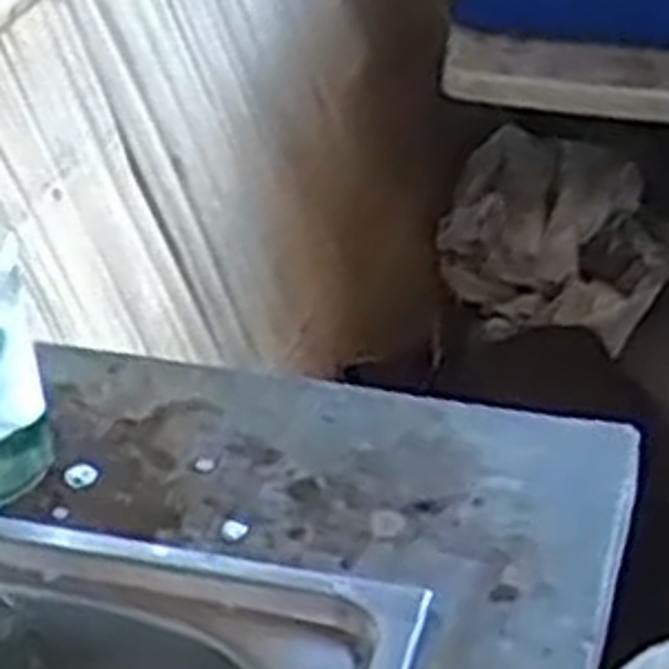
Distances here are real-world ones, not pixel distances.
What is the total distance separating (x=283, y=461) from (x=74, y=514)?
0.12 m

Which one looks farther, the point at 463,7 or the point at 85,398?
the point at 463,7

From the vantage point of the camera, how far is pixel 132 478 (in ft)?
2.76

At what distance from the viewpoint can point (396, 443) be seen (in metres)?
0.86

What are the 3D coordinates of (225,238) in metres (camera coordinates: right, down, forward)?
(-0.121, -0.106, 1.604)

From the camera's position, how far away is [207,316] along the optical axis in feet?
4.99

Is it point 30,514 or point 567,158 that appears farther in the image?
point 567,158

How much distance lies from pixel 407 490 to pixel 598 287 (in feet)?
4.30

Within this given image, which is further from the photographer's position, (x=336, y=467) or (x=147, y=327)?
(x=147, y=327)

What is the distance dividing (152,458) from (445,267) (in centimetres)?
130.7

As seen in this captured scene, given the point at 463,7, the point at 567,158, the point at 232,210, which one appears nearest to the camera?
the point at 232,210

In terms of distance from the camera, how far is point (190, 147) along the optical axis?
5.079ft

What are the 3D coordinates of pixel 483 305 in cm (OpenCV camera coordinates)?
(21.6, -4.3, 213.2)

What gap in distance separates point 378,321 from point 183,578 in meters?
1.23

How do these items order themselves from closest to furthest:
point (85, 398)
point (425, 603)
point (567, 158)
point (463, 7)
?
point (425, 603)
point (85, 398)
point (463, 7)
point (567, 158)

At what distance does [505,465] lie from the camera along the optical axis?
833mm

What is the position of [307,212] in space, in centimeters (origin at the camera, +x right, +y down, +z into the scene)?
(-3.4, -15.5, 183.2)

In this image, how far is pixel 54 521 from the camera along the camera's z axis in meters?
0.81

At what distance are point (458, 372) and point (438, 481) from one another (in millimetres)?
1170

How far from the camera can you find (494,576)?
76.6 cm

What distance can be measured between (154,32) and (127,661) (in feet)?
2.96

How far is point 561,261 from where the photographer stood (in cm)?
207.6

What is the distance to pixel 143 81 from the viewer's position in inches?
58.64
